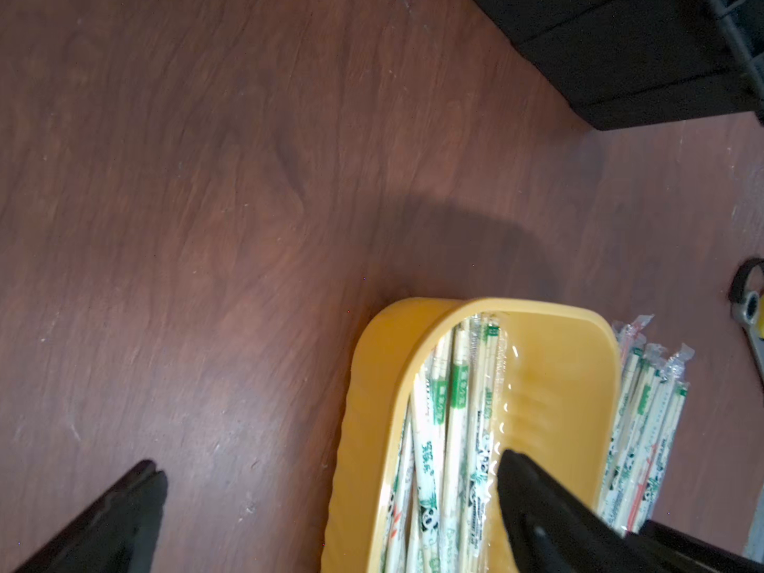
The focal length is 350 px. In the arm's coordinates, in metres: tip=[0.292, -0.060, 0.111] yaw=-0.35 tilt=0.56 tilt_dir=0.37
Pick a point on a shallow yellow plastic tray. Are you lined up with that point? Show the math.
Shallow yellow plastic tray: pixel (555, 423)
Spot straight below the gripper: (257, 346)
Offset right in the image ≈ 0.195 m
Offset up in the image ≈ -0.070 m
Image right, in the arm's axes = (cos(yaw), sin(yaw)) = (cos(-0.35), sin(-0.35)) = (0.939, -0.343)
Image up, in the arm's axes = (-sin(yaw), cos(yaw)) = (0.343, 0.939)
Move = offset right * image right + offset up * image up = 0.195 * (0.939, -0.343) + (-0.070) * (0.343, 0.939) = (0.159, -0.133) m
Goal = tip + move = (0.292, -0.060) + (0.159, -0.133) = (0.451, -0.193) m
Length of the move = sqrt(0.159^2 + (-0.133)^2) = 0.207 m
Lined up (within 0.02 m)? 0.207 >= 0.02, so no
